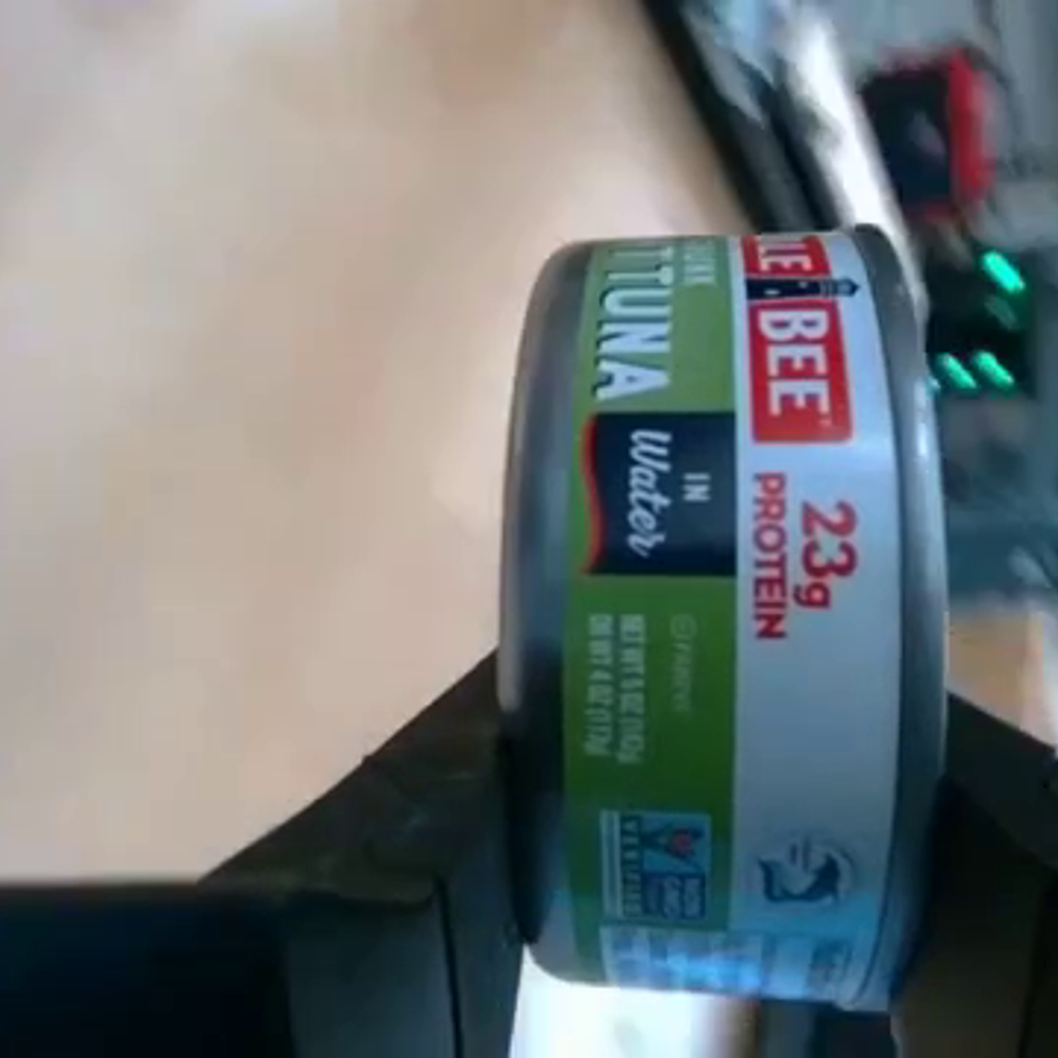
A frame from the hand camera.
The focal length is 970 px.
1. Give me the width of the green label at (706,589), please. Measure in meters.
0.013 meters
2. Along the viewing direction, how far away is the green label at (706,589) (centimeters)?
7.6 centimeters
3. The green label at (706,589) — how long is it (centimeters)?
6.3 centimeters
